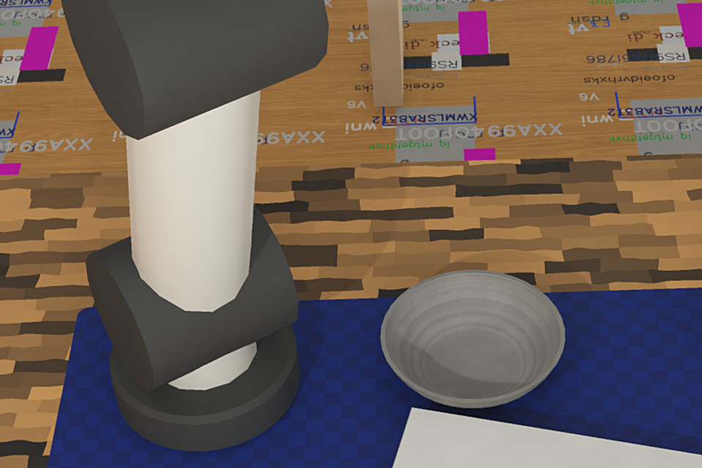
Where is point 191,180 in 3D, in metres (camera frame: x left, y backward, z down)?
(0.089, -0.898, -0.030)

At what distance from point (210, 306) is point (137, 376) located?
88mm

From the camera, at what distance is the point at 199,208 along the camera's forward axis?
922mm

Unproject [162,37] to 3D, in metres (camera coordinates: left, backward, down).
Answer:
(0.092, -0.784, -0.095)

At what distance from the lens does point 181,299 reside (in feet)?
3.288

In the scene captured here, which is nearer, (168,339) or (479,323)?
(168,339)

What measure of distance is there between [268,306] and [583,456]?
0.729 feet

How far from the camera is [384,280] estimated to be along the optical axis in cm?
119.1

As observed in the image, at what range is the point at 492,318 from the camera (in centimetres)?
114.3

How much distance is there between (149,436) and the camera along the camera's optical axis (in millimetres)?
1081

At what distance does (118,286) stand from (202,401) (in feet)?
0.361

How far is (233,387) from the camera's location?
3.523 feet

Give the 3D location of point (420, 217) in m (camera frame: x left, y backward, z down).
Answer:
(-0.053, -1.240, -0.013)

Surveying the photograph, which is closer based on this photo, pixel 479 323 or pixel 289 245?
pixel 479 323

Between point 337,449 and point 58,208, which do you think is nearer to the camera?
point 337,449

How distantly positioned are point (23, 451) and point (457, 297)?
319 millimetres

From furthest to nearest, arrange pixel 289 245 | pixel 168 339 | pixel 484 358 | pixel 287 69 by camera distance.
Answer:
pixel 289 245 → pixel 484 358 → pixel 168 339 → pixel 287 69

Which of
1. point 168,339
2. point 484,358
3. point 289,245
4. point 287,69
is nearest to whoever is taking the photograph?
point 287,69

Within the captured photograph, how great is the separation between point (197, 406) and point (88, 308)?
0.167 meters

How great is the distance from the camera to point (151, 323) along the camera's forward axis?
1004mm

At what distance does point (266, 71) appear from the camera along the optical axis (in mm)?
827

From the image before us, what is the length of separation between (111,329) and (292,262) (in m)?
0.185

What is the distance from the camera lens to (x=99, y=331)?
116.9 centimetres
